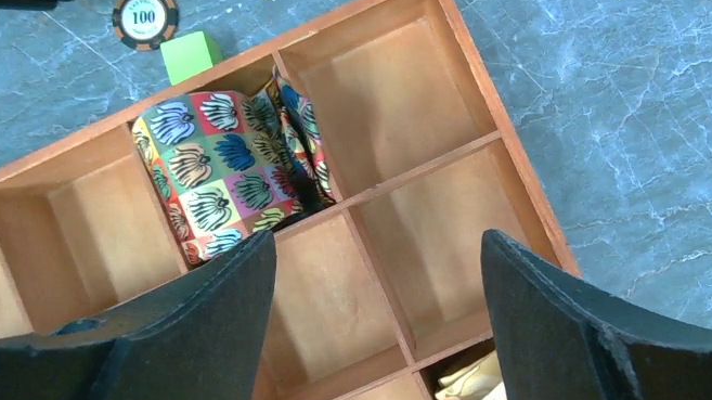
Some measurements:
Operator: What is the fingertip distance to the green cube at column 191, row 53?
Robot: It's 171 mm.
Operator: Please report the distance between the fingertips and the chip at column 146, row 18.
Robot: I'd put it at 221 mm.
Operator: Left or right: which way must the jaws travel to line up with the wooden divider tray at column 51, row 244?
Robot: Easy: left.
Operator: Project the fingertip-to-wooden divider tray at column 51, row 244 vector onto the approach axis: how long is it?
Robot: 60 mm forward.
